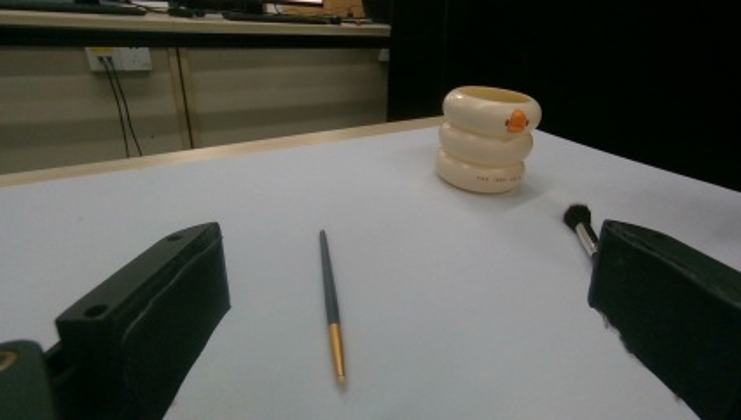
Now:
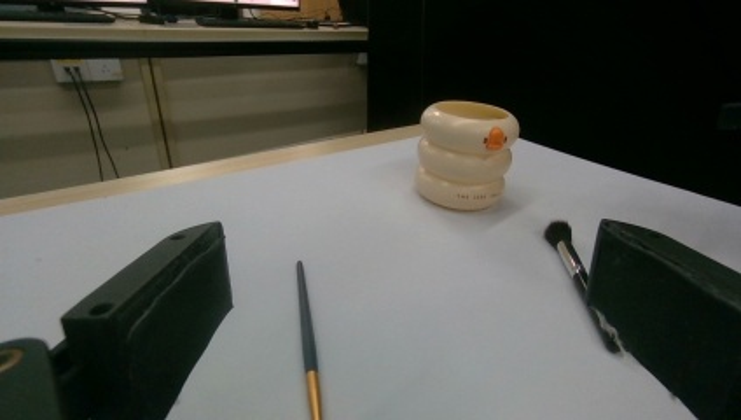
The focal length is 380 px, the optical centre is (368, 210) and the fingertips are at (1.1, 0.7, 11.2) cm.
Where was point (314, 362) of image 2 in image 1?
[337, 317]
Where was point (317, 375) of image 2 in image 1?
[339, 327]
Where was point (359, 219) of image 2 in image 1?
[379, 198]
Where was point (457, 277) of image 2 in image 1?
[476, 253]
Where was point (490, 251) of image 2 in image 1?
[510, 233]
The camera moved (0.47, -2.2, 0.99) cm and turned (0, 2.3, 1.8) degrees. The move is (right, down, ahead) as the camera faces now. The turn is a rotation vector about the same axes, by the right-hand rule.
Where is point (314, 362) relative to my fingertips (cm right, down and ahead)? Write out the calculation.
In image 1: (337, 317)
Lens distortion: small
Without the rotation = (337, 317) rotated by (0, -2.3, -1.8) degrees = (325, 319)
Disparity in y = 319 − 362 = -43 px
Pixels from centre = 319 − 210 = 109 px
Depth = (focal length × move down − pixels from centre × move ahead) ÷ disparity = (380 × (-2.2) − 109 × 0.99) ÷ (-43) = (-836 − 107.91) ÷ (-43) = -943.91 ÷ (-43) = 22.0 cm
Right of the camera = (x − centre x) × depth ÷ focal length = (314 − 368) × 22.0 ÷ 380 = -3.1 cm
Down from the camera = (y − centre y) × depth ÷ focal length = (362 − 210) × 22.0 ÷ 380 = 8.8 cm
From the fingertips = (right, down, depth) − fingertips = (-3.1, 8.8, 22.0) − (1.1, 0.7, 11.2) = (-4.2, 8.1, 10.8) cm
Between the fingers? no
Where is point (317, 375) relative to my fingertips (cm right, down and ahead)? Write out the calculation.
In image 1: (339, 327)
Lens distortion: small
Without the rotation = (339, 327) rotated by (0, -2.3, -1.8) degrees = (327, 329)
Disparity in y = 329 − 375 = -46 px
Pixels from centre = 329 − 210 = 119 px
Depth = (focal length × move down − pixels from centre × move ahead) ÷ disparity = (380 × (-2.2) − 119 × 0.99) ÷ (-46) = (-836 − 117.81) ÷ (-46) = -953.81 ÷ (-46) = 20.7 cm
Right of the camera = (x − centre x) × depth ÷ focal length = (317 − 368) × 20.7 ÷ 380 = -2.8 cm
Down from the camera = (y − centre y) × depth ÷ focal length = (375 − 210) × 20.7 ÷ 380 = 9.0 cm
From the fingertips = (right, down, depth) − fingertips = (-2.8, 9.0, 20.7) − (1.1, 0.7, 11.2) = (-3.9, 8.3, 9.5) cm
Between the fingers? no
